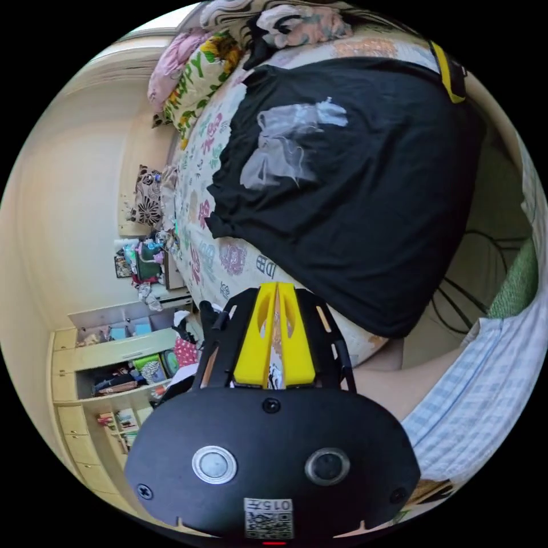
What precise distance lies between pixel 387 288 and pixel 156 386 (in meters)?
2.212

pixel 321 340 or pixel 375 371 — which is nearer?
pixel 321 340

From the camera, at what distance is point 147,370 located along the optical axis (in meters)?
1.448

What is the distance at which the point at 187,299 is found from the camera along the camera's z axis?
75.47 inches

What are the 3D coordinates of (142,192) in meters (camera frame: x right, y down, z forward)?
(-1.304, -0.860, 1.100)

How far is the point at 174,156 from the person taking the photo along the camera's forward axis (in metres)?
1.046

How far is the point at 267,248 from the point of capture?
35.2 centimetres

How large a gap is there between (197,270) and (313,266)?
68.4 cm

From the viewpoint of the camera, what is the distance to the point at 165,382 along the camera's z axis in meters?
1.359

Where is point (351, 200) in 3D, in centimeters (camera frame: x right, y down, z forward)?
(11.6, -12.1, 21.1)

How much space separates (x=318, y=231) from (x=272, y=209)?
0.402ft

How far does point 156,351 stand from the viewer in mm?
1641

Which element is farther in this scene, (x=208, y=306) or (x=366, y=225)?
(x=208, y=306)

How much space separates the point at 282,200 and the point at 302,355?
0.304 metres

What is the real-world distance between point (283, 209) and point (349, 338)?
0.893ft

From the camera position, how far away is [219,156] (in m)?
0.420

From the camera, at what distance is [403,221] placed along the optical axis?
168mm

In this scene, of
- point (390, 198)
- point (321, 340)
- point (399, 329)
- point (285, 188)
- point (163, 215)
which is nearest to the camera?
point (321, 340)

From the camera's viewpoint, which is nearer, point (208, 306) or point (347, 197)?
point (347, 197)

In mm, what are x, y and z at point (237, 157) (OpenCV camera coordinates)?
(-111, -350, 372)

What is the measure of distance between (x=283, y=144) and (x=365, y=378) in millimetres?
490

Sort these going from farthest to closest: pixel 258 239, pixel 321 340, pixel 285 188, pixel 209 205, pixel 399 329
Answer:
pixel 209 205, pixel 258 239, pixel 285 188, pixel 399 329, pixel 321 340

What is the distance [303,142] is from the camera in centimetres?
23.6
